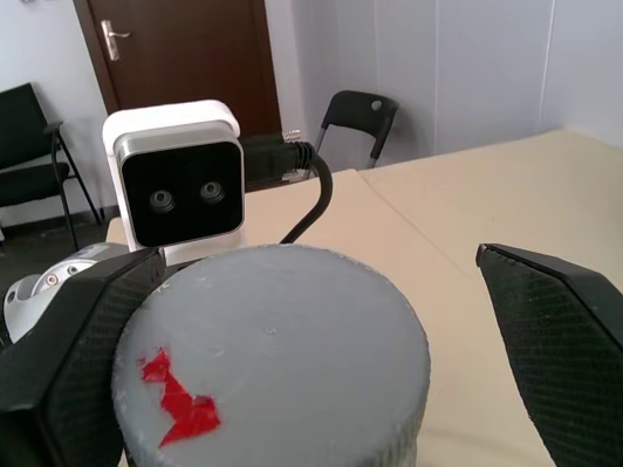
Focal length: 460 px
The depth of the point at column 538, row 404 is 8.1 cm.
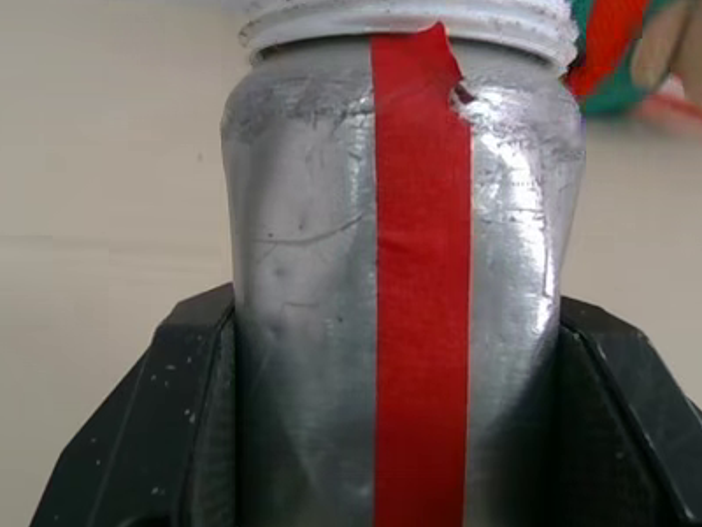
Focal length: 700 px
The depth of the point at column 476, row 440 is 7.1 cm.
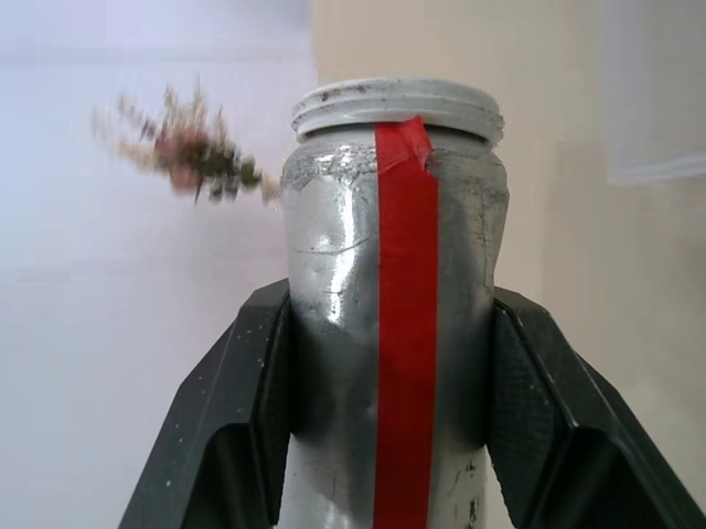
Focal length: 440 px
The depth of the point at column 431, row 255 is 6.8 cm.
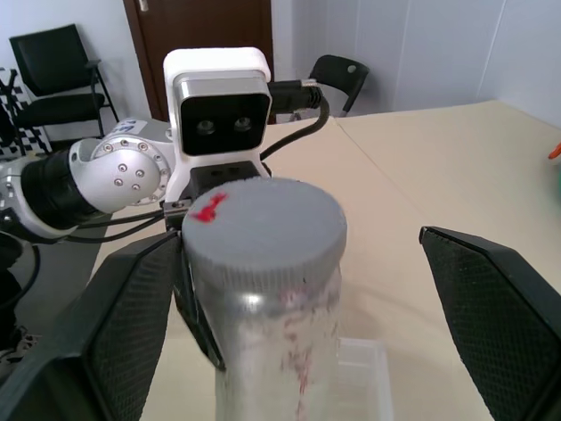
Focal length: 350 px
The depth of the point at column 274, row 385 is 10.6 cm.
